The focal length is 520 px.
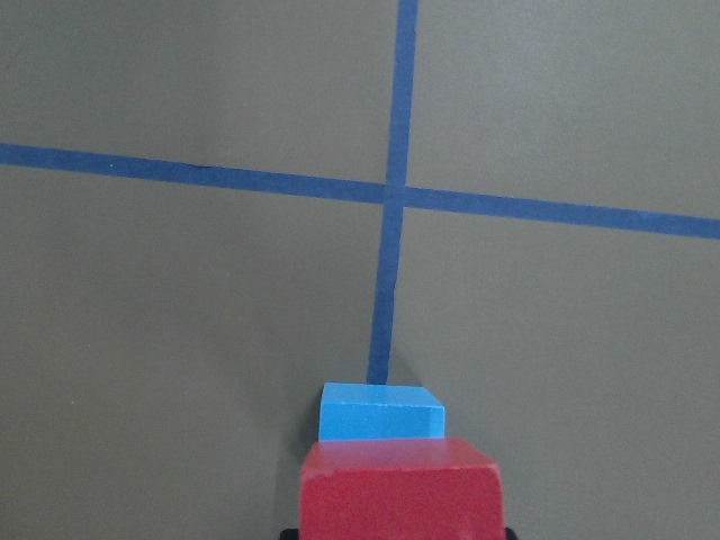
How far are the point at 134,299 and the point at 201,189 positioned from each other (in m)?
0.06

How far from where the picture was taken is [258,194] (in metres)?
0.25

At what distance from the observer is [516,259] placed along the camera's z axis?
25.5cm

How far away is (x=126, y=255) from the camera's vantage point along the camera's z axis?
24.9 cm

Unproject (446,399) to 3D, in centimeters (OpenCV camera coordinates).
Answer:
(4.1, 6.1, 25.0)

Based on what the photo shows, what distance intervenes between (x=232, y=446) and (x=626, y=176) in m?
0.23

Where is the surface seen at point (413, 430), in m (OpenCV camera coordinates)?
(0.020, 0.059, 0.196)

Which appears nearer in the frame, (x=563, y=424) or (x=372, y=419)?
(x=372, y=419)

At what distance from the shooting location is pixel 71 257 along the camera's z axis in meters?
0.25

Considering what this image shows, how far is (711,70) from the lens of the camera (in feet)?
0.86

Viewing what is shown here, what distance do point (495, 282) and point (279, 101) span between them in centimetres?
13.7

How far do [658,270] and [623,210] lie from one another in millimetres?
34

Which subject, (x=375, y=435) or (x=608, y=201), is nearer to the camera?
(x=375, y=435)

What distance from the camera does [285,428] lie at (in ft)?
0.81

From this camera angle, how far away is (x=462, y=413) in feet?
0.82

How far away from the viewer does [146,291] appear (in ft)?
0.82

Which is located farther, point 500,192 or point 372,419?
point 500,192

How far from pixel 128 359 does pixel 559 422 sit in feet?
0.68

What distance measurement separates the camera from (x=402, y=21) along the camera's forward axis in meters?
0.26

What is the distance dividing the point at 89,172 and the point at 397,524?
21.2 cm

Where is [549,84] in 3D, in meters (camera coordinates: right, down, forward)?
(0.094, -0.093, 0.259)
